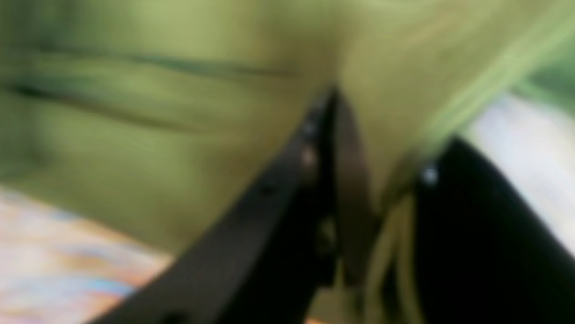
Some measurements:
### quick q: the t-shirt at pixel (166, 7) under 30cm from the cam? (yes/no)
Yes

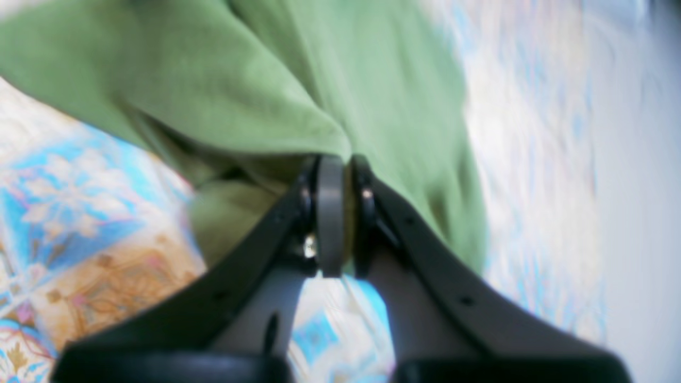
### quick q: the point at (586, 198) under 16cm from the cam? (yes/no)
No

